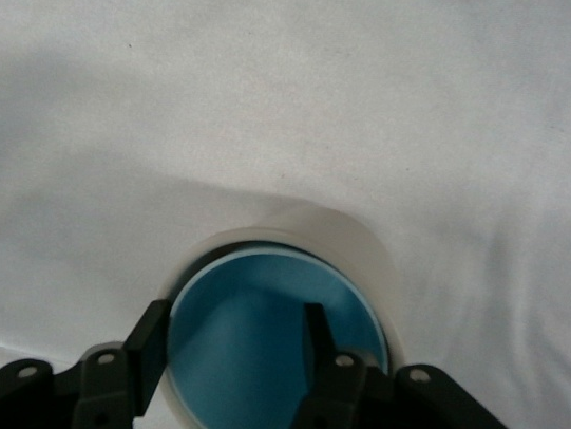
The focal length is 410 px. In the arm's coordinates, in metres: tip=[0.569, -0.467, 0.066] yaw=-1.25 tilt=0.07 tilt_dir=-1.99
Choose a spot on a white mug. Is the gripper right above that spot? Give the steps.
White mug: pixel (370, 250)
Going straight down, the gripper lands at: (237, 328)
Gap right in the picture ≈ 0.071 m
Gap up in the picture ≈ 0.015 m
Picture right, in the arm's axes = (cos(yaw), sin(yaw)) = (cos(-1.25), sin(-1.25)) = (0.315, -0.949)
Picture up, in the arm's axes = (-sin(yaw), cos(yaw)) = (0.949, 0.315)
Move = gap right × picture right + gap up × picture up = 0.071 × (0.315, -0.949) + 0.015 × (0.949, 0.315) = (0.037, -0.063) m
New position = tip + move = (0.569, -0.467) + (0.037, -0.063) = (0.606, -0.530) m
Distance to move = √(0.037² + (-0.063)²) = 0.073 m
Lined up (within 0.02 m)? 0.073 ≥ 0.02, so no
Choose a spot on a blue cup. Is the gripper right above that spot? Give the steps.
Blue cup: pixel (270, 346)
Going straight down, the gripper lands at: (237, 328)
Gap right in the picture ≈ 0.014 m
Gap up in the picture ≈ -0.009 m
Picture right, in the arm's axes = (cos(yaw), sin(yaw)) = (cos(-1.25), sin(-1.25)) = (0.315, -0.949)
Picture up, in the arm's axes = (-sin(yaw), cos(yaw)) = (0.949, 0.315)
Move = gap right × picture right + gap up × picture up = 0.014 × (0.315, -0.949) + (-0.009) × (0.949, 0.315) = (-0.004, -0.016) m
New position = tip + move = (0.569, -0.467) + (-0.004, -0.016) = (0.565, -0.483) m
Distance to move = √((-0.004)² + (-0.016)²) = 0.016 m
Lined up (within 0.02 m)? 0.016 < 0.02, so yes
